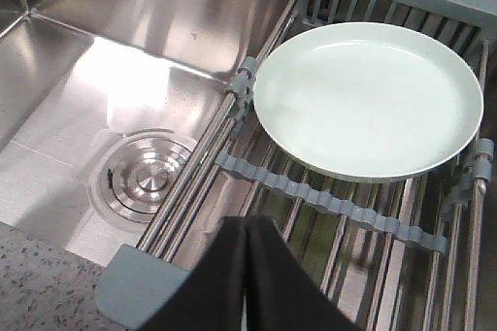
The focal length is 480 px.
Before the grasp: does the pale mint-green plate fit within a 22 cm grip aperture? yes
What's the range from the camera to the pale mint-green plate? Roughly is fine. It's roughly 41 cm from the lens.
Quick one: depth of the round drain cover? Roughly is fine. Estimated at 52 cm.
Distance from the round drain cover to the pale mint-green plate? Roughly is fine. Roughly 26 cm in a straight line.
